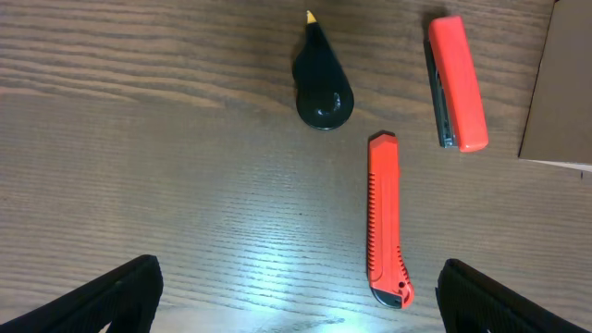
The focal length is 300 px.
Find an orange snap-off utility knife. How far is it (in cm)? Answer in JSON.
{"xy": [391, 286], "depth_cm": 25.4}
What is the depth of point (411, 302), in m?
0.256
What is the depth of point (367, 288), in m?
0.270
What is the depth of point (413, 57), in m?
0.255
